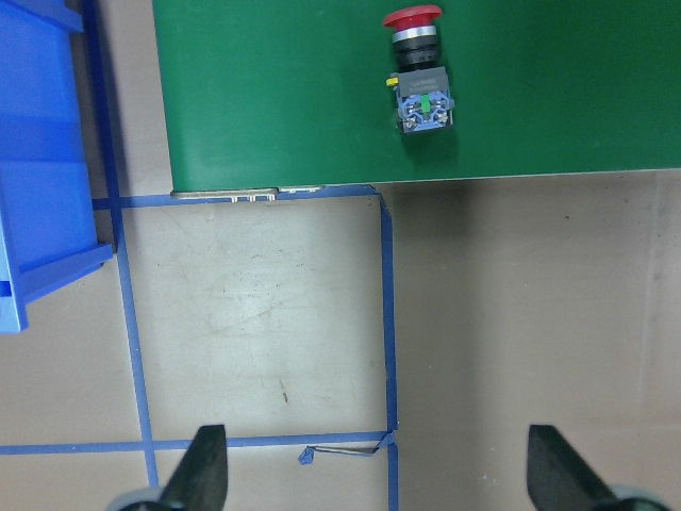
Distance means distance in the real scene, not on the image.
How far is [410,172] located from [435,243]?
0.103 m

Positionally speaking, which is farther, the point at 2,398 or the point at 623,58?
the point at 2,398

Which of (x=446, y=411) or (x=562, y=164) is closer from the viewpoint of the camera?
(x=562, y=164)

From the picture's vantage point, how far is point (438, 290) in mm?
453

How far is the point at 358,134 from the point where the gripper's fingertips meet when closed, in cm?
24.5

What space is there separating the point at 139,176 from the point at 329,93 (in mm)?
192

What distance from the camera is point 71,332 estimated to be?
462mm

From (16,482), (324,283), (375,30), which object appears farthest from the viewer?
(16,482)

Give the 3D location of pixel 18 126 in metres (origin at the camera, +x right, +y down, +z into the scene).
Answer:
(-0.223, -0.090, 0.338)

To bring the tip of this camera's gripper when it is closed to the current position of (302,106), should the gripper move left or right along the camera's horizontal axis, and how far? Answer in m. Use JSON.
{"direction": "left", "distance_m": 0.042}

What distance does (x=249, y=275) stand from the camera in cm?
45.1

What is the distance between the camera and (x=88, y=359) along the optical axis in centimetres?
46.7

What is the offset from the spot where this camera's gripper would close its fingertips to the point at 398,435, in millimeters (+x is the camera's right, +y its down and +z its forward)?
(41, 117, 322)

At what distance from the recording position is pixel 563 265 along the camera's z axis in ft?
1.469

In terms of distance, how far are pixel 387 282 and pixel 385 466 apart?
0.617 feet

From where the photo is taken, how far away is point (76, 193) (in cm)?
40.8

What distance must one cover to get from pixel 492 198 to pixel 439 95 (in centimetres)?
14.0

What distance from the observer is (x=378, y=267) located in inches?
17.68

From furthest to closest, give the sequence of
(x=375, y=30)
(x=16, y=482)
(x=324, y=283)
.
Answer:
(x=16, y=482) > (x=324, y=283) > (x=375, y=30)

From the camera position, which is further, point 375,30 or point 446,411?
point 446,411

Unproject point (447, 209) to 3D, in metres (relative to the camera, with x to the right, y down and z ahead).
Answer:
(0.092, -0.043, 0.438)

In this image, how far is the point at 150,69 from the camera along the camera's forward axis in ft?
1.361

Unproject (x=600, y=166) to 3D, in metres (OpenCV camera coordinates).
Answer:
(0.187, -0.066, 0.358)

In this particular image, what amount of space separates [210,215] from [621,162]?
1.091 ft

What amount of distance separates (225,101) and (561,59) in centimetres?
23.9

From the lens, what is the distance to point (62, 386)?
47.3 cm

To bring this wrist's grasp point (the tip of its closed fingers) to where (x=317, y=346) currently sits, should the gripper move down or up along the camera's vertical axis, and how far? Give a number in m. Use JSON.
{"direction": "down", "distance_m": 0.026}
